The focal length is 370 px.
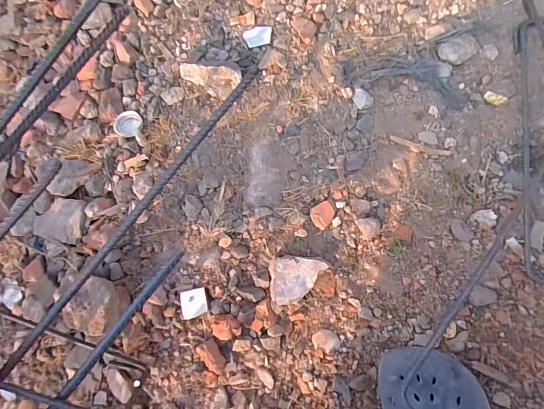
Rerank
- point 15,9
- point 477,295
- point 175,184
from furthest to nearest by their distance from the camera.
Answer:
point 15,9 → point 175,184 → point 477,295

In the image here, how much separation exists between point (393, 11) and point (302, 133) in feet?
0.74

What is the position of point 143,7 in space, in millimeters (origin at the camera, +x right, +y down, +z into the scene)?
(-199, -306, 574)

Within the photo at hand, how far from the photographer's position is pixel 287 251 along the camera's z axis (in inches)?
19.78

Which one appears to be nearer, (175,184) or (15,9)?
(175,184)

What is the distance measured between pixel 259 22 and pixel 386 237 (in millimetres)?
368

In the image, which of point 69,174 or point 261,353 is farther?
point 69,174

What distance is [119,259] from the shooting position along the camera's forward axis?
1.736 feet

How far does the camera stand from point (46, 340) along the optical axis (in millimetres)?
507

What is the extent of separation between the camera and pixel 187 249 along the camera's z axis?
517 millimetres

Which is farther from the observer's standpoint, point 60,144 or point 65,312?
point 60,144

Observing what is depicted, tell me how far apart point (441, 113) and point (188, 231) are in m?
0.39

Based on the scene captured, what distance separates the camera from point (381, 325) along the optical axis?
470 mm

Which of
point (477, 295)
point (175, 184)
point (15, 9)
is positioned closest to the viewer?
point (477, 295)

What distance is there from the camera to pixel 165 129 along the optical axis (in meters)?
0.55

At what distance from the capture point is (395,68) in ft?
1.70

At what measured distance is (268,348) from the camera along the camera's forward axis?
48.4 cm

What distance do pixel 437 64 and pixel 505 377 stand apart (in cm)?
40.9

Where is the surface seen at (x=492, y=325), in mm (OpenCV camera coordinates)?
(273, 149, 458)

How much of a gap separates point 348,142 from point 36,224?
46.8 cm

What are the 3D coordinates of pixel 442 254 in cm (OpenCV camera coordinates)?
(22.2, 6.5, 48.2)

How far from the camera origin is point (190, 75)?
0.53 meters

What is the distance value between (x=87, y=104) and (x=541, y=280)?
66.7cm
